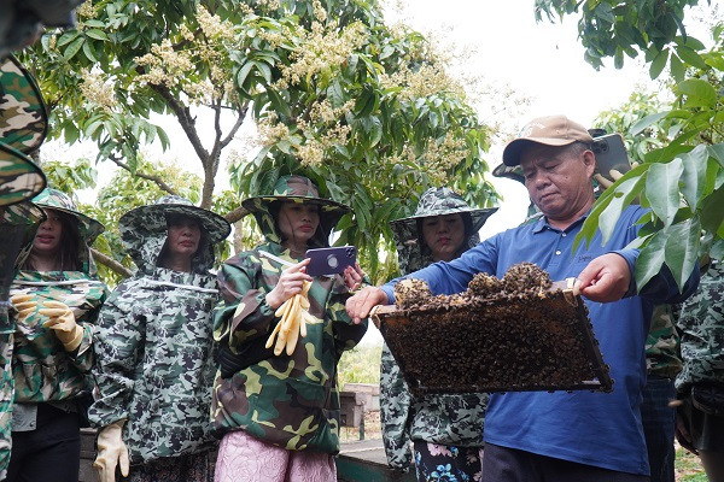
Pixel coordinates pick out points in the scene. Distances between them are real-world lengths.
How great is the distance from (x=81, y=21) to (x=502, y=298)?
158 inches

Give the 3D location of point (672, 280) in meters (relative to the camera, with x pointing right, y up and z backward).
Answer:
(1.14, -0.14, -2.73)

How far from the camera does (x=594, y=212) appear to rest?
2281 mm

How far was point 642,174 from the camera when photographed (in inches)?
83.9

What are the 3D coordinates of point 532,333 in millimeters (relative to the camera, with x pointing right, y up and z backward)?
(634, -343, -2752)

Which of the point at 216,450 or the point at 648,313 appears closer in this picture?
the point at 648,313

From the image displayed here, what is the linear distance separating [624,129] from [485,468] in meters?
6.89

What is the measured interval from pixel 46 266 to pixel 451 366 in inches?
126

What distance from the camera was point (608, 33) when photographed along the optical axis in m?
4.25

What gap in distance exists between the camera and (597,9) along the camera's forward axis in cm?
394

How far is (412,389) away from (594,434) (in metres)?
0.78

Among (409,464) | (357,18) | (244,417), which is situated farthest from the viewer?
(357,18)

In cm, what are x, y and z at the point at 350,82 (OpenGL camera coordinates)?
(-8, 107, -501)

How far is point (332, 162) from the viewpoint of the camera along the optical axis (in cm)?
532

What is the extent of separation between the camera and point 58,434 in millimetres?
4484

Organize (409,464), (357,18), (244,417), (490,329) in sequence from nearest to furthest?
1. (490,329)
2. (244,417)
3. (409,464)
4. (357,18)

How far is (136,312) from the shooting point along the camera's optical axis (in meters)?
4.84

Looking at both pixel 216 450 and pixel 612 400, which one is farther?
pixel 216 450

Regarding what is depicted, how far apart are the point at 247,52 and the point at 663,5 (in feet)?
8.35

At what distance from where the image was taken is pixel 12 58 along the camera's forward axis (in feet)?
6.62

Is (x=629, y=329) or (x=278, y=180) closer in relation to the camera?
(x=629, y=329)

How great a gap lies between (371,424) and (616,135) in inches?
459

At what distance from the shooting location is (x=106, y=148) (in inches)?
210
